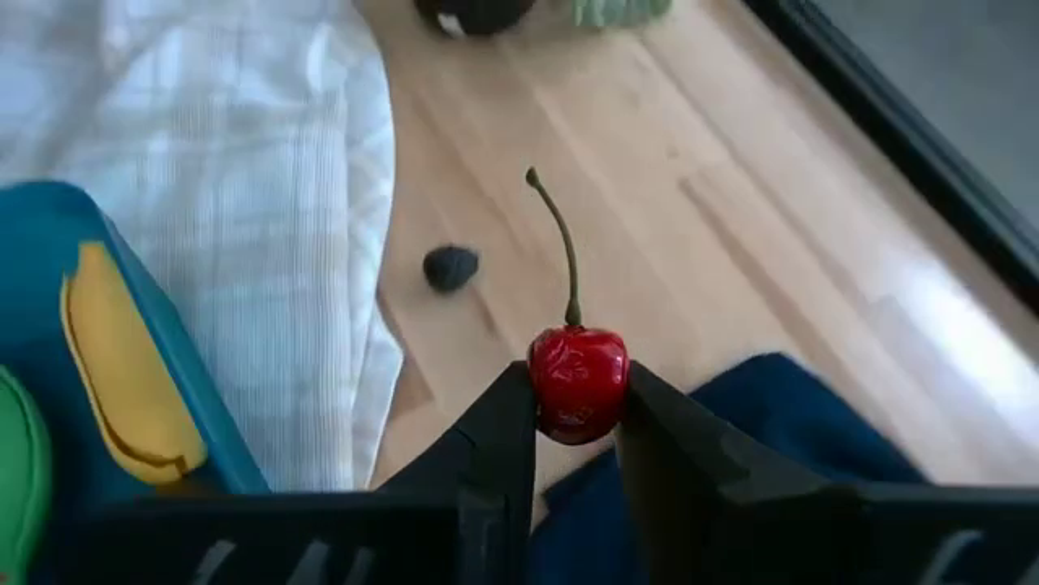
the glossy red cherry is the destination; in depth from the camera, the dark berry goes closer
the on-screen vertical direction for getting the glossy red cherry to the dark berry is up
